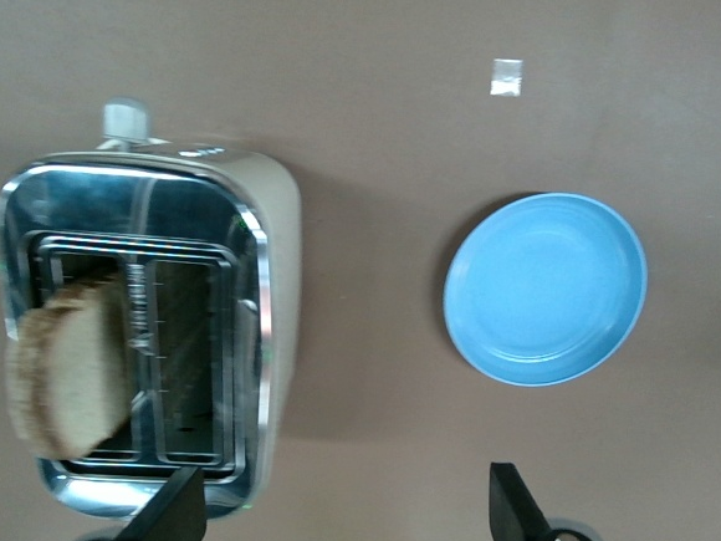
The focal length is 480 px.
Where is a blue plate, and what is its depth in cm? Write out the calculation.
Location: (546, 282)
Edges: (471, 364), (619, 215)
Apparent size = √((619 − 471)² + (364 − 215)²) = 210 px
Actual size ≈ 20.0 cm
Depth = focal length × actual size / apparent size = 480 × 20.0 / 210 = 45.7 cm
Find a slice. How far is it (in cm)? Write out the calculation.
Location: (68, 384)
Edges: (61, 290), (74, 458)
Apparent size = √((74 − 61)² + (458 − 290)²) = 169 px
Actual size ≈ 9.8 cm
Depth = focal length × actual size / apparent size = 480 × 9.8 / 169 = 27.8 cm
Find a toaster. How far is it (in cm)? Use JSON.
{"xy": [195, 223], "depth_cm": 26.6}
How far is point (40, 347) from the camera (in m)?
0.24
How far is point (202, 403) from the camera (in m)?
0.35
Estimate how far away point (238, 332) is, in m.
0.29
